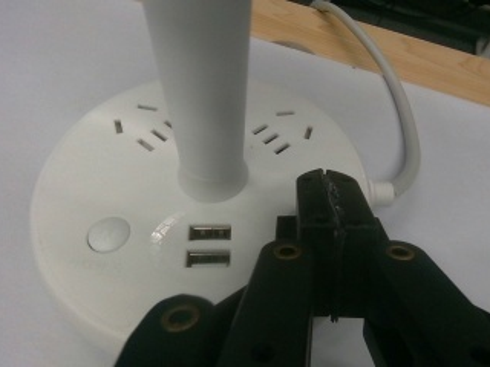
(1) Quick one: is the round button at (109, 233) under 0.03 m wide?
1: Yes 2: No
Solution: 1
